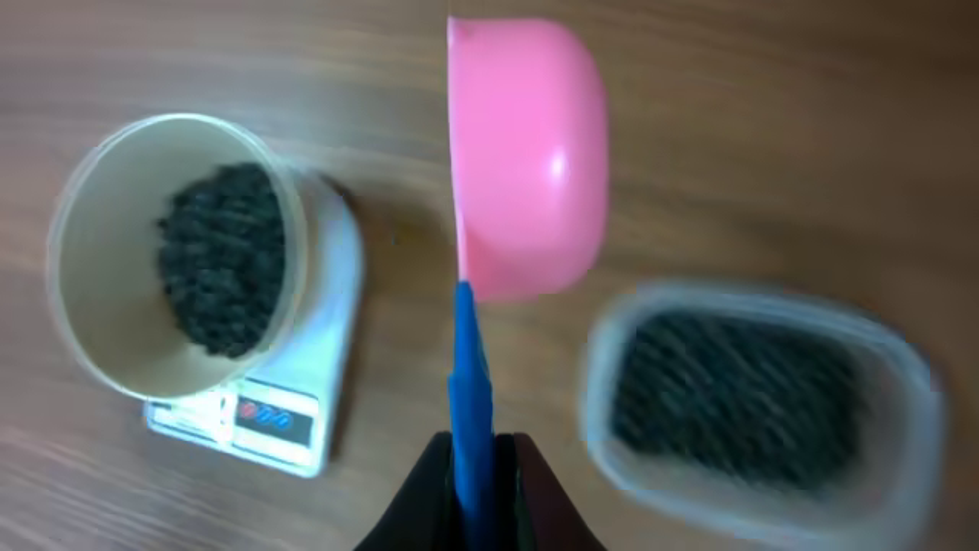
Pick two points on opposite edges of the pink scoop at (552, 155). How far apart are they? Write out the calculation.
True size ≈ 4.2 cm
Edges: (452, 160), (608, 153)
Apparent size = sqrt((608 - 452)^2 + (160 - 153)^2) = 156 px
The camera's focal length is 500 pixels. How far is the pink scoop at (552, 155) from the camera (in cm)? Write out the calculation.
Distance = focal length * true size / apparent size = 500 * 4.2 / 156 = 13.5 cm
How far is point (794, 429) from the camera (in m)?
0.264
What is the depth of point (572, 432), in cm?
33.5
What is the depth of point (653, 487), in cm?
26.0
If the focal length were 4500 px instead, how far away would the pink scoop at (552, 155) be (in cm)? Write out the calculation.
Distance = focal length * true size / apparent size = 4500 * 4.2 / 156 = 121.2 cm
